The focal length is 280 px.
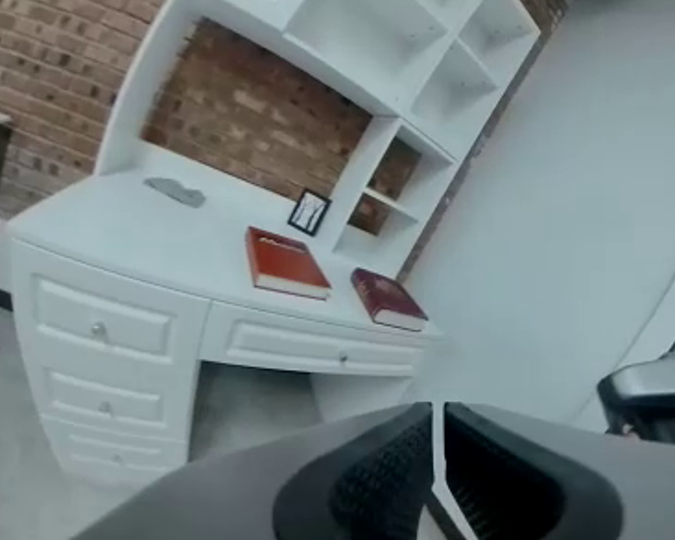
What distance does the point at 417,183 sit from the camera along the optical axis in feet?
3.550

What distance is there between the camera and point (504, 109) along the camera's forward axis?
1.164 m

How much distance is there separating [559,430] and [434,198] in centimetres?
101.9

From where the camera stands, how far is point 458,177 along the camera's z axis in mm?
1292

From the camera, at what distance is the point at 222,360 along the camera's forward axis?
59.3 centimetres

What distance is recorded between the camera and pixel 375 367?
29.31 inches

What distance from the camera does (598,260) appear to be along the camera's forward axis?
64.3cm

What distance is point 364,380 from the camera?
3.496ft

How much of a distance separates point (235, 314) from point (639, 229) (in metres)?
1.136

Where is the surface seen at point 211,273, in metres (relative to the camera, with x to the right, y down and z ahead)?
(-0.251, 0.007, 0.570)

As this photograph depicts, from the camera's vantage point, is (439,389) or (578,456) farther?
(439,389)

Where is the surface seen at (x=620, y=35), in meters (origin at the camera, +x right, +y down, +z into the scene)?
(1.188, -1.154, 0.608)

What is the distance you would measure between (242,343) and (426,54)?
99.1cm

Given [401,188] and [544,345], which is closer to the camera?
[544,345]

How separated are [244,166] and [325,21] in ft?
1.926

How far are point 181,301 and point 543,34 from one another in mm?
1993

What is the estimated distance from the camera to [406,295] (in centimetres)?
80.4

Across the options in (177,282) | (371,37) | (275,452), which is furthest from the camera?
(371,37)

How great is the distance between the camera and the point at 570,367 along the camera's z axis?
0.656 meters

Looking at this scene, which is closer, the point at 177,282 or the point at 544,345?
the point at 177,282

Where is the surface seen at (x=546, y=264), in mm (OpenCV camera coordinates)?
(746, -21, 815)

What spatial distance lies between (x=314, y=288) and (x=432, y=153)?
70.2 cm

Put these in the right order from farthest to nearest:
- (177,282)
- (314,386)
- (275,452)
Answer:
(314,386)
(177,282)
(275,452)
